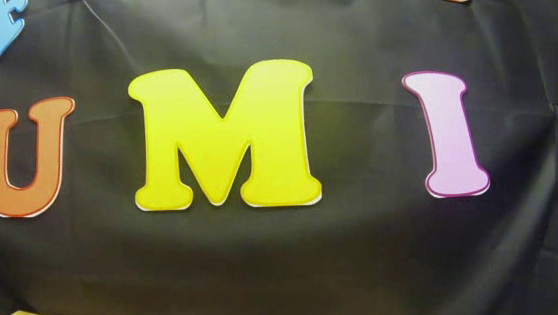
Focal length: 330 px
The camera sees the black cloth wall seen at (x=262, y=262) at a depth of 59.4 centimeters.
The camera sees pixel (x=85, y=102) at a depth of 57.6 centimeters.
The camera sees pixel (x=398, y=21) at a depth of 69.5 centimeters.
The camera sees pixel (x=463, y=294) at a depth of 65.2 centimeters.
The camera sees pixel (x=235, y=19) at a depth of 65.4 centimeters.
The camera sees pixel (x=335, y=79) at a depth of 64.0 centimeters.
